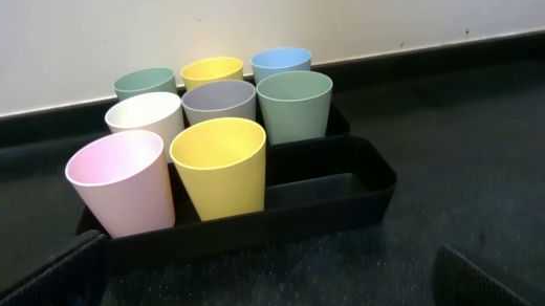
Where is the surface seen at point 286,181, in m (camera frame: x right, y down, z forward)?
(0.014, 0.030, 0.349)

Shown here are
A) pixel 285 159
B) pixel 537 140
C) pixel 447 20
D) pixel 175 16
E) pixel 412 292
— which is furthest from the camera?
pixel 447 20

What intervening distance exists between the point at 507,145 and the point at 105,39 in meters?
0.492

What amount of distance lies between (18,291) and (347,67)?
48.0 cm

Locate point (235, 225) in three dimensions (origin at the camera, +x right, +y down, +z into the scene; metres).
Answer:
(-0.029, 0.056, 0.261)

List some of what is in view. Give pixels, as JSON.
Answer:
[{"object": "black tray", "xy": [370, 191]}]

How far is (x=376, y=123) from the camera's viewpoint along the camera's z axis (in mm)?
438

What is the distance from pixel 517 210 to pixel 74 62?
51.7 centimetres

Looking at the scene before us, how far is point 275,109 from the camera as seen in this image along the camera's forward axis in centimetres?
32.6

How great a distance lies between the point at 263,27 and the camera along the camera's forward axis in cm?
45.3

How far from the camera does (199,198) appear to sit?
250mm

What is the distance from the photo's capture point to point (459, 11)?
50.2 centimetres

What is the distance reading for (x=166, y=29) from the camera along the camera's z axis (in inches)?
17.08

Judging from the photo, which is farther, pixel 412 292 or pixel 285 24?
pixel 285 24

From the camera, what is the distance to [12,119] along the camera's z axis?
17.36 inches

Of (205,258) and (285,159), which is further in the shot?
(285,159)

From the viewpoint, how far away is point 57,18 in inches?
16.00

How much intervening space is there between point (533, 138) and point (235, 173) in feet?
1.132
